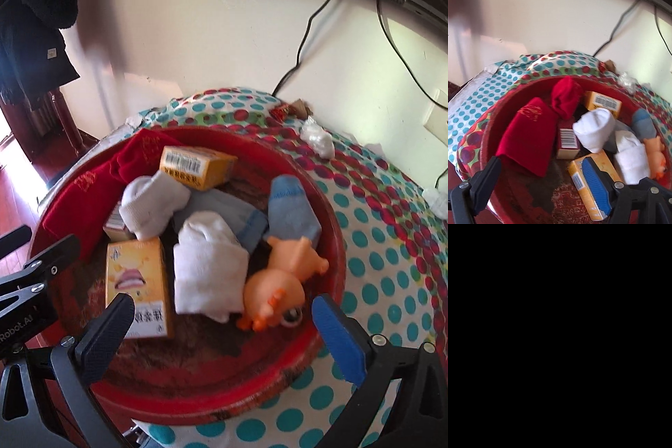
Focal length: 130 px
How far is the small red box at pixel (567, 138) from where the picture was taken? Roughly is fine. Write numbers in words.
Nineteen centimetres
depth from camera for point (505, 126)
Roughly is fine. Write numbers in words.
Twenty centimetres
What is the depth value of the round red basin at pixel (521, 217)? Roughly is fine. Write numbers in words.
Twelve centimetres
What's the z-distance of point (593, 50) from the camera? Roughly is fine. Write numbers in words.
Forty-six centimetres
which is nearer, point (506, 206) or point (511, 62)
Point (506, 206)
Quick check: how far is the round red basin at pixel (521, 217) from the small red box at pixel (567, 138)? Roughly is fine. Write numbers in words.
Twelve centimetres
Estimate how far point (593, 50) lies from point (506, 206) in the physical scene. Roughly is fine. Write numbers in words.
Fifty-two centimetres
Give me the depth of point (656, 111). Roughly is fine. Write numbers in words.
Thirty-six centimetres
